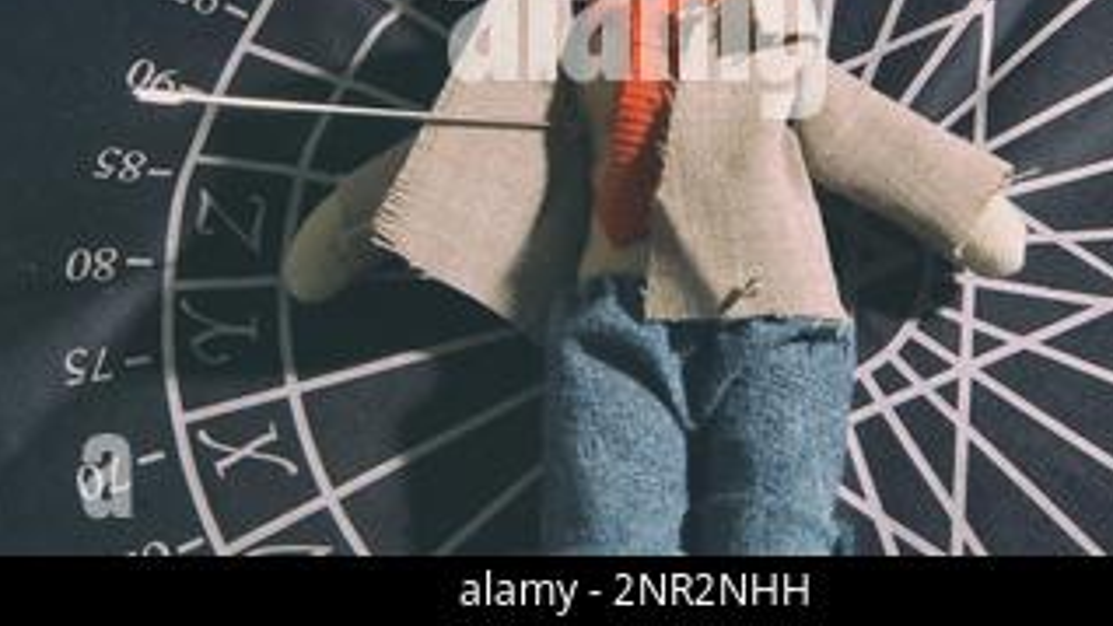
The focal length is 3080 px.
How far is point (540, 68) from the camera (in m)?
0.589
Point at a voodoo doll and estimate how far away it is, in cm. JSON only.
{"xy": [659, 166], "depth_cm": 57.6}
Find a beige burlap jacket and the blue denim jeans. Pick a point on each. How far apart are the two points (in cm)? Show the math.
Beige burlap jacket: pixel (705, 183), depth: about 56.9 cm
Blue denim jeans: pixel (691, 431), depth: about 57.5 cm
Difference across the image: about 4.7 cm
Depth difference = 57.5 - 56.9 = 0.6 cm
Total distance = sqrt(difference across the image^2 + depth difference^2) = sqrt(4.7^2 + 0.6^2) = 4.7 cm
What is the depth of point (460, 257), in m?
0.579
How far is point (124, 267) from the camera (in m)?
0.615
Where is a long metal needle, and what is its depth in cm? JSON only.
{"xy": [327, 110], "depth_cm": 58.9}
